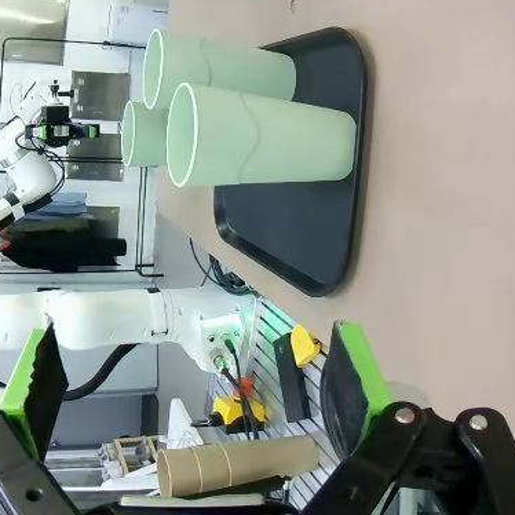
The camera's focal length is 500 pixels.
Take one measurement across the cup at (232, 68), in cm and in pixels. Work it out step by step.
Real size ~ 17.1 cm
Opposite edges: (143, 68), (295, 68)
Apparent size = 295 - 143 = 152 px
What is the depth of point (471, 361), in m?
0.295
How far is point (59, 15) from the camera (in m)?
4.075
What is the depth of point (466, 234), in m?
0.310
